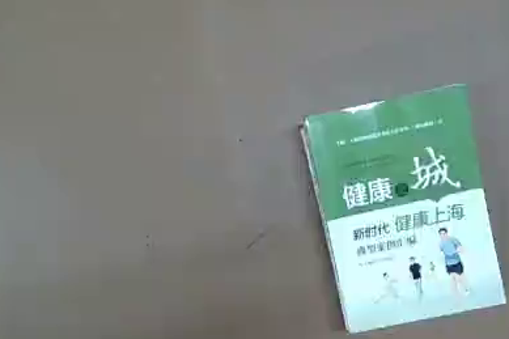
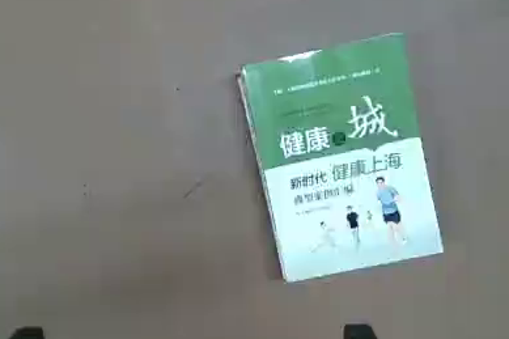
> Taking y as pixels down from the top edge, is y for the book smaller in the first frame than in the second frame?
No.
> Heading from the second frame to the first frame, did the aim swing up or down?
Up.
